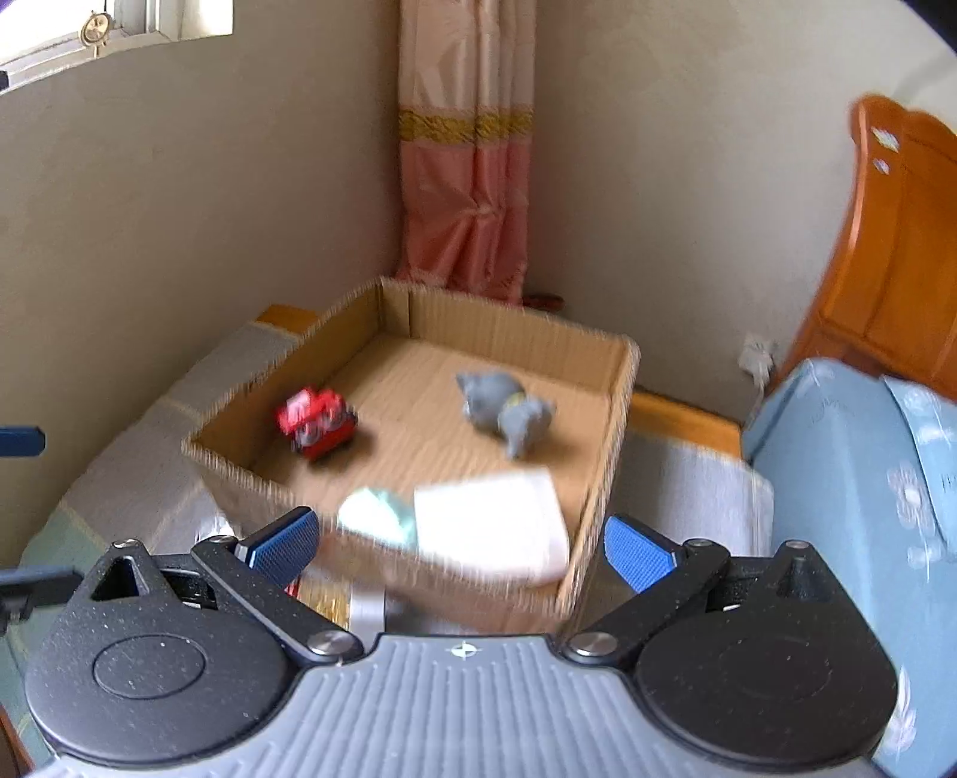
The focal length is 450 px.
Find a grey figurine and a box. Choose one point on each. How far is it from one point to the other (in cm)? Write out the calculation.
Grey figurine: at (496, 406), depth ≈ 32.7 cm
Box: at (393, 347), depth ≈ 43.2 cm
Difference across the image ≈ 11.0 cm
Depth difference = 43.2 − 32.7 = 10.5 cm
Total distance = √(difference across the image² + depth difference²) = √(11.0² + 10.5²) = 15.2 cm
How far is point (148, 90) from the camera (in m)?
0.28
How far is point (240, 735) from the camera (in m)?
0.04
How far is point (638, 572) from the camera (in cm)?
10.6
